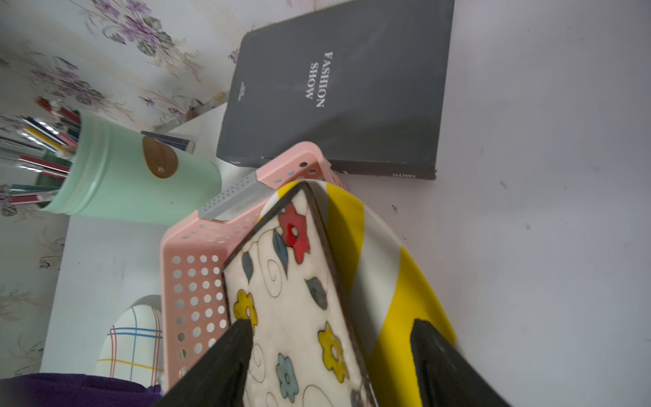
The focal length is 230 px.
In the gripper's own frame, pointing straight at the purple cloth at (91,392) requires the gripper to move down.
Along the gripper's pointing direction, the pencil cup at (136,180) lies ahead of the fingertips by 17.6 centimetres.
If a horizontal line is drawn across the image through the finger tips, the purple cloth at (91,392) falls below it.
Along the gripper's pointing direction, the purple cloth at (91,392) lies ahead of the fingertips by 4.9 centimetres.
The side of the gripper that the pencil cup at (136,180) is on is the left.
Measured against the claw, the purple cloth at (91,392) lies left.
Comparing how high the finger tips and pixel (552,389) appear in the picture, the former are higher.
